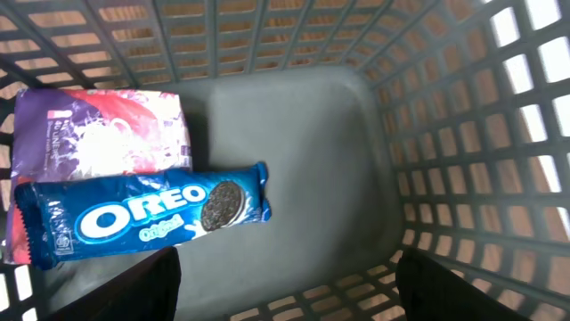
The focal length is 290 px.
Would shifting the gripper slightly leftward, as seen by the camera, bring it nearer to the Oreo packet @ (111, 215)?
yes
In a selfie-style mirrored version of this photo, is the basket @ (404, 126) on the right side?
no
